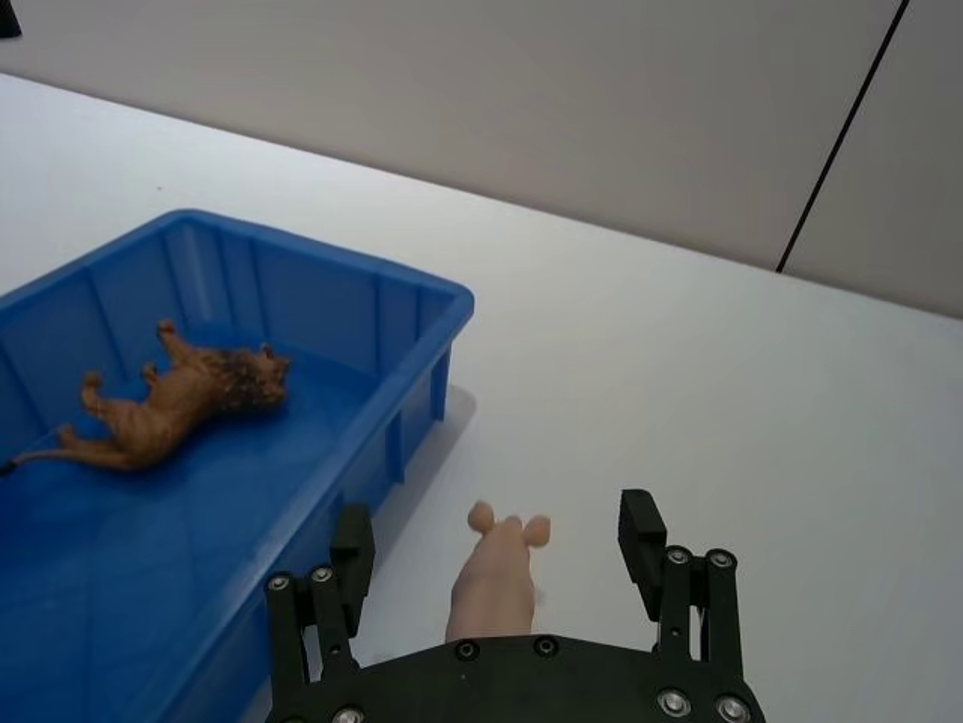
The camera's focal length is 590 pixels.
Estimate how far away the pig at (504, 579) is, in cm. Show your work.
Physical size ≈ 2.8 cm
Opposite edges: (460, 570), (534, 585)
Size in pixels = √((534 - 460)² + (585 - 570)²) = 76 px
Depth = focal length · physical size / size in pixels = 590 · 2.8 / 76 = 21.7 cm
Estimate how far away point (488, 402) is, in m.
0.344
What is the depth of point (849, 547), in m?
0.291
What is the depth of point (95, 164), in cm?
52.3
